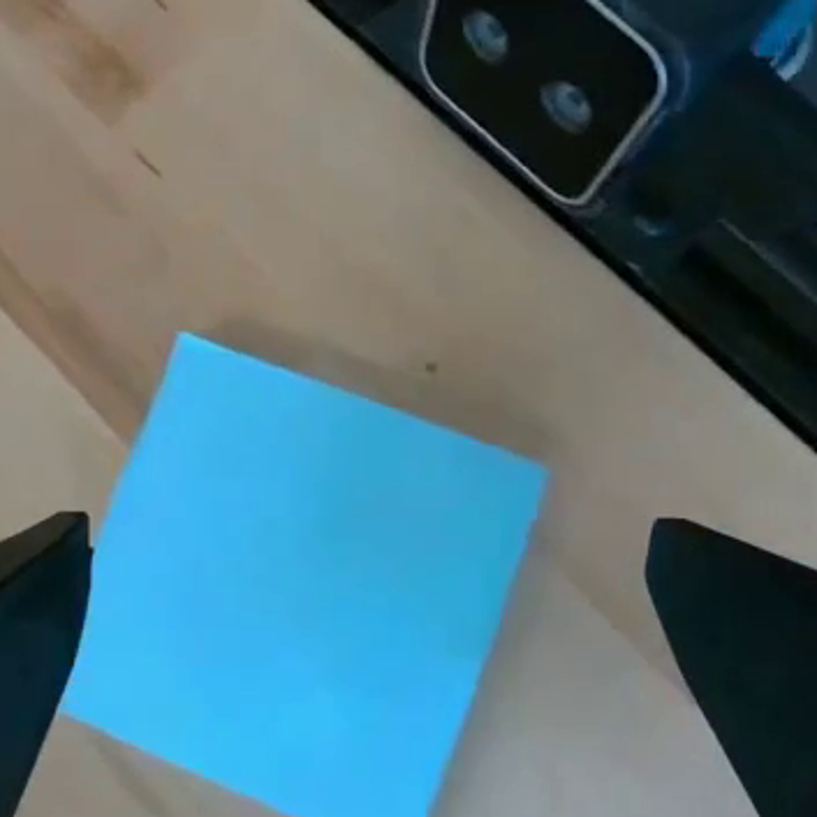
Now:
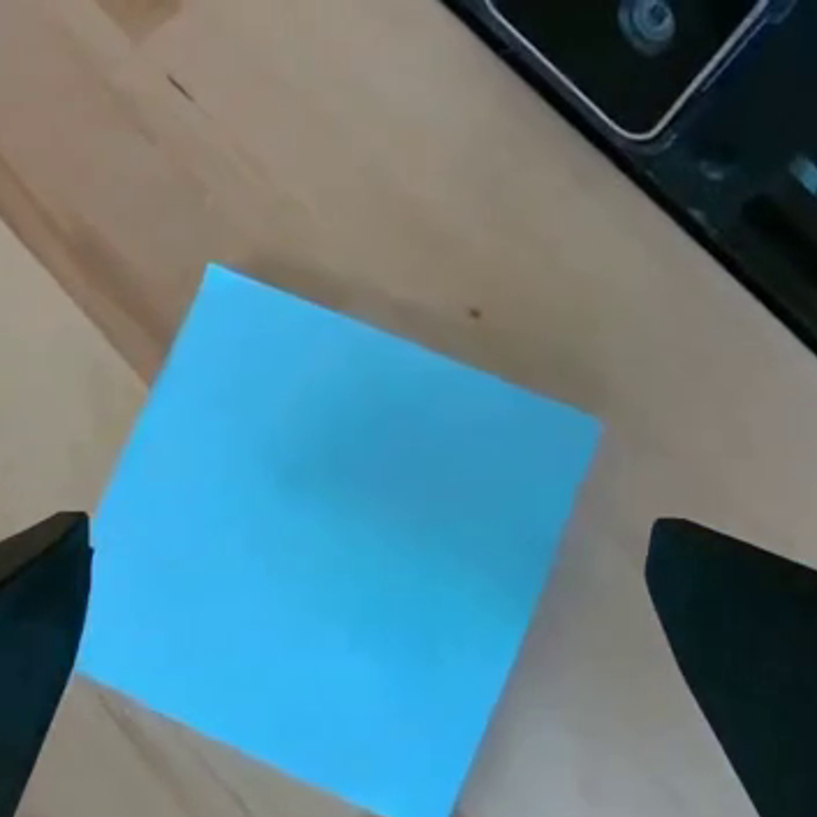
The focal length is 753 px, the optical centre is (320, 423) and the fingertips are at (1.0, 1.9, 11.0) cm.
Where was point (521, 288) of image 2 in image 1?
[473, 343]
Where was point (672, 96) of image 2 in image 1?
[595, 168]
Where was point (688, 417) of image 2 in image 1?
[632, 458]
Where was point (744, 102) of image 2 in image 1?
[667, 169]
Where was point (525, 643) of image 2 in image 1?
[484, 674]
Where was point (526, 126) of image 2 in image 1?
[474, 191]
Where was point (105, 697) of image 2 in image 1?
[100, 742]
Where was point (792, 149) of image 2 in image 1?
[714, 208]
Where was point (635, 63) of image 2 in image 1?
[565, 139]
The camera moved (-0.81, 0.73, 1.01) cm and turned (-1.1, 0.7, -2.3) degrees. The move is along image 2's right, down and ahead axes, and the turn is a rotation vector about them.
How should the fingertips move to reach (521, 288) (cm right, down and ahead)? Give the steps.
In image 1: (473, 343)
Lens distortion: small
Corrected for the turn = (473, 343) rotated by (1.1, -0.7, 2.3) degrees = (467, 335)
Parallax in x = 467 - 521 = -54 px
Pixels from centre = 467 - 320 = 147 px
Depth = (focal length × move right - pixels from centre × move ahead) / parallax = (753 × (-0.81) - 147 × 1.01) / (-54) = (-609.93 - 148.47) / (-54) = -758.4 / (-54) = 14.0 cm
Right of the camera = (x - centre x) × depth / focal length = (521 - 320) × 14.0 / 753 = 3.7 cm
Down from the camera = (y - centre y) × depth / focal length = (288 - 423) × 14.0 / 753 = -2.5 cm
Offset = (right, down, depth) - fingertips = (3.7, -2.5, 14.0) - (1.0, 1.9, 11.0) = (2.7, -4.4, 3.0) cm
Is that point where the fingertips would close? no
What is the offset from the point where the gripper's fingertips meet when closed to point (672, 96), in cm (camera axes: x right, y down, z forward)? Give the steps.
In image 1: (595, 168)
Lens distortion: small
Corrected for the turn = (595, 168) rotated by (1.1, -0.7, 2.3) degrees = (597, 164)
Parallax in x = 597 - 672 = -75 px
Pixels from centre = 597 - 320 = 277 px
Depth = (focal length × move right - pixels from centre × move ahead) / parallax = (753 × (-0.81) - 277 × 1.01) / (-75) = (-609.93 - 279.77) / (-75) = -889.7 / (-75) = 11.9 cm
Right of the camera = (x - centre x) × depth / focal length = (672 - 320) × 11.9 / 753 = 5.6 cm
Down from the camera = (y - centre y) × depth / focal length = (96 - 423) × 11.9 / 753 = -5.2 cm
Offset = (right, down, depth) - fingertips = (5.6, -5.2, 11.9) - (1.0, 1.9, 11.0) = (4.6, -7.1, 0.9) cm
Is that point where the fingertips would close? no
